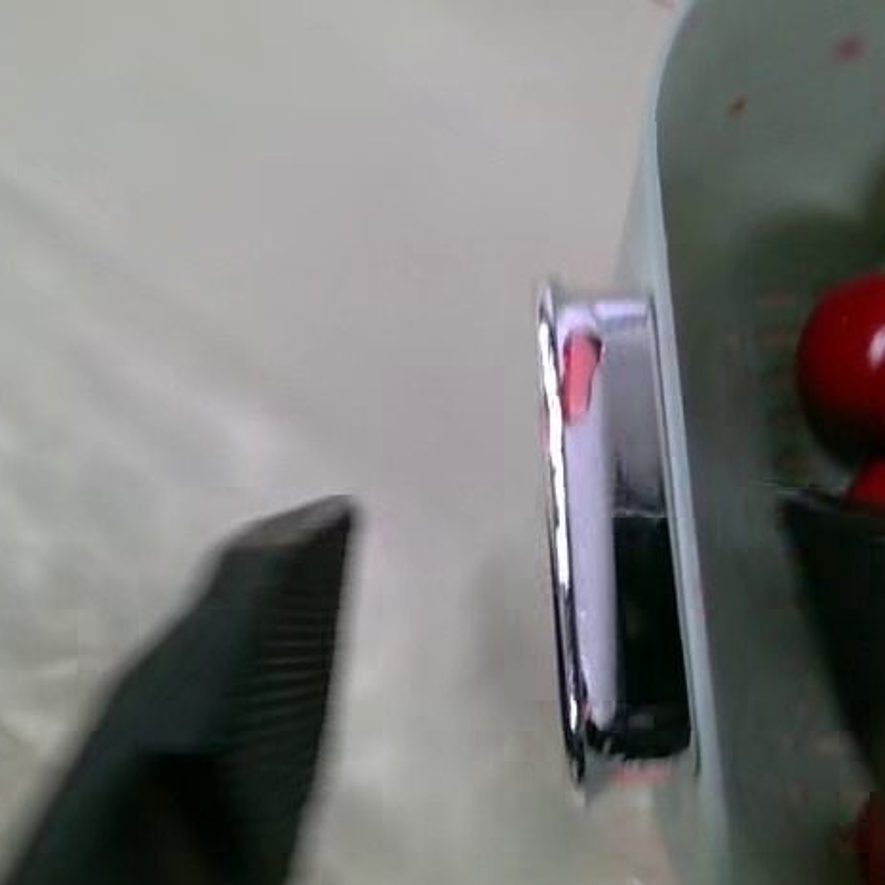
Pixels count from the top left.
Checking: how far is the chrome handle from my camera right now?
I'd estimate 7.6 cm.
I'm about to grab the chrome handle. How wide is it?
It's about 1.2 cm across.
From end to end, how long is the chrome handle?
Around 4.9 cm long.
